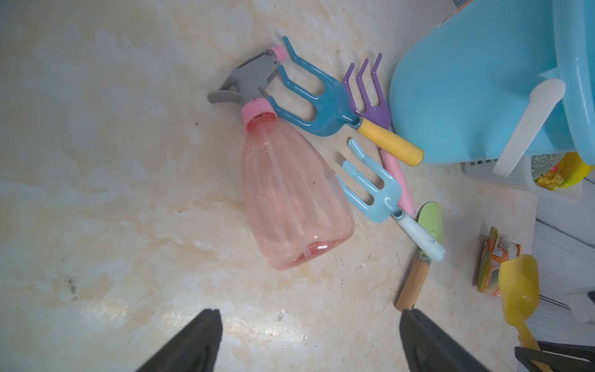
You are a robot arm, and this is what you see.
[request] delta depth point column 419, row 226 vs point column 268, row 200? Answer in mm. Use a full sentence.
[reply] The distance from the camera to point column 419, row 226 exceeds that to point column 268, row 200 by 141 millimetres.
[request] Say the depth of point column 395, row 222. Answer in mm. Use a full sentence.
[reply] The distance from the camera to point column 395, row 222 is 316 millimetres.
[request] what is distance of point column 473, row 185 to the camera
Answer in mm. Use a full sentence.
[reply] The depth at point column 473, row 185 is 433 millimetres.
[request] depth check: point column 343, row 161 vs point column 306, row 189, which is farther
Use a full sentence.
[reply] In this photo, of point column 343, row 161 and point column 306, row 189, the more distant one is point column 343, row 161.
